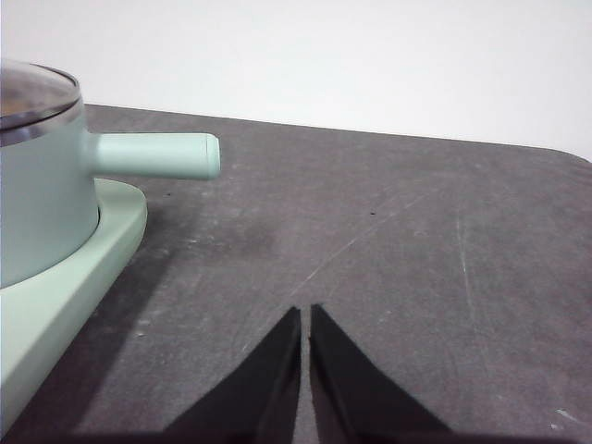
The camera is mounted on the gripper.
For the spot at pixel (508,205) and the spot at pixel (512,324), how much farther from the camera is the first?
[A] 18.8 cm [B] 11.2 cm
A
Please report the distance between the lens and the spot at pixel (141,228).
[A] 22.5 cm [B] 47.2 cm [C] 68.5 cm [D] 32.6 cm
D
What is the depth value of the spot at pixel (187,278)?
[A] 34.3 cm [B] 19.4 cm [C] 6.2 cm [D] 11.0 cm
A
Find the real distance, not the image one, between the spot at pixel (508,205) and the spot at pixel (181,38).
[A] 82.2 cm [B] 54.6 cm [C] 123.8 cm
B
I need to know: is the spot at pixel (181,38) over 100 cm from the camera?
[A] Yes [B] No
B
